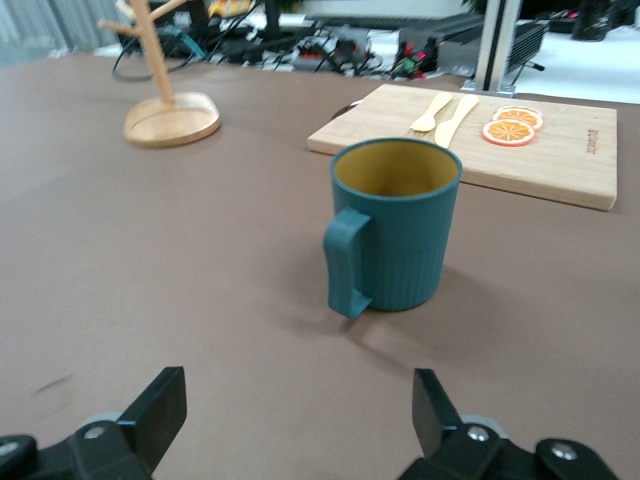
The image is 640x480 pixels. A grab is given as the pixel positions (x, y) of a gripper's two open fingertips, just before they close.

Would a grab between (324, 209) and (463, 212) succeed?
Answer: Yes

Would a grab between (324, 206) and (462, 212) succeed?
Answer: Yes

